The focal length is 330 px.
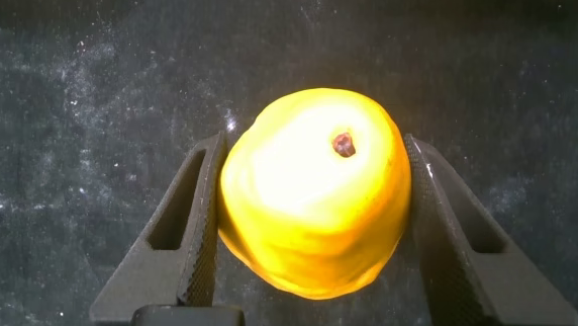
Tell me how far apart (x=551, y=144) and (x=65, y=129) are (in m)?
0.216

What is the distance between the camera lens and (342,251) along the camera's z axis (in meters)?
0.098

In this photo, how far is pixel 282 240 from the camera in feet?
0.317

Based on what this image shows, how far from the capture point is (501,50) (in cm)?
13.8

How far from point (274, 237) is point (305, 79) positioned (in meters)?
0.076

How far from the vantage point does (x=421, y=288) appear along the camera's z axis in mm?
144

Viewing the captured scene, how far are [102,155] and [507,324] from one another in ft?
0.525

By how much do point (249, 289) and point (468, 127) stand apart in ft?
0.393

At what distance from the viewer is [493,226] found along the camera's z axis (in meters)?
0.091

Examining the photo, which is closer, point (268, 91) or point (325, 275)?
point (325, 275)

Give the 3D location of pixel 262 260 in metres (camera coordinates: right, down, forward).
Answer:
(-0.008, 0.031, 0.104)

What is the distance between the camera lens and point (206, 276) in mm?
92

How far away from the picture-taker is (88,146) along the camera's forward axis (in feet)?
0.496

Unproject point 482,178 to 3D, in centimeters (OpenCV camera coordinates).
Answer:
(8.3, 0.7, 14.0)

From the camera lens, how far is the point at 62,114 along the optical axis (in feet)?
0.497

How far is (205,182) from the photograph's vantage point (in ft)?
0.344

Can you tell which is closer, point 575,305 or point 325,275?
point 325,275

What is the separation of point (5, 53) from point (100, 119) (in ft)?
0.183

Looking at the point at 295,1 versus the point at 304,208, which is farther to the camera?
the point at 295,1

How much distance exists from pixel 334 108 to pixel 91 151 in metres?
0.117

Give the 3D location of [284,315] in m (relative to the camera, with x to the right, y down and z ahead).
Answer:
(-0.002, 0.069, 0.148)
